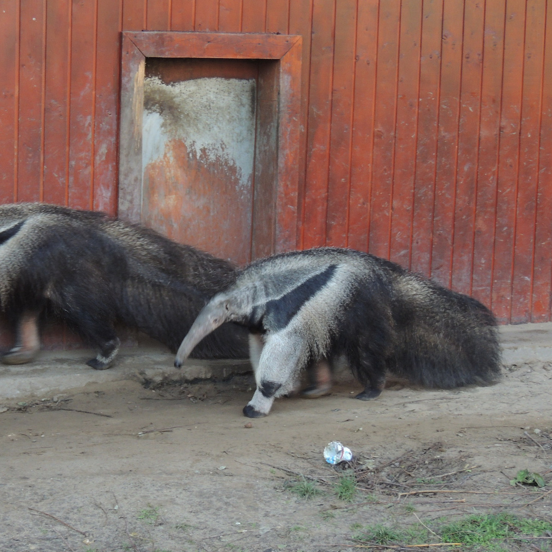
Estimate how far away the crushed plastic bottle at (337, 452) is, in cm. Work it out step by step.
Edges: (323, 453), (352, 454)
Physical size: about 16.0 cm
Apparent size = sqrt((352 - 323)^2 + (454 - 453)^2) = 29 px
Focal length: about 890 px
Depth = focal length * physical size / apparent size = 890 * 16.0 / 29 = 491.0 cm
